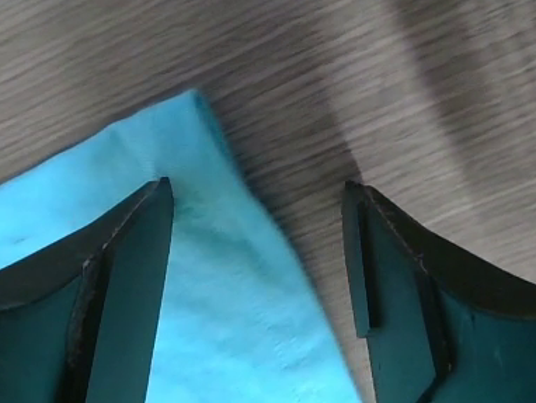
How much space is there between your fingertips and the turquoise cloth @ (249, 389) in cm? A rough figure will do.
=> 7 centimetres.
